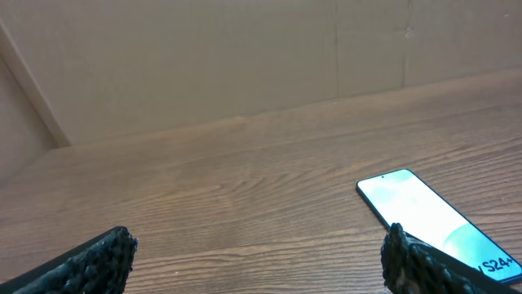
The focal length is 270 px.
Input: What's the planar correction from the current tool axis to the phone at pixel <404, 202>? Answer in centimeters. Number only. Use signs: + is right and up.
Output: 16.3, -11.6
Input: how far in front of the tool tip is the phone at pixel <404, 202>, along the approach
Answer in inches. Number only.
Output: 6.7
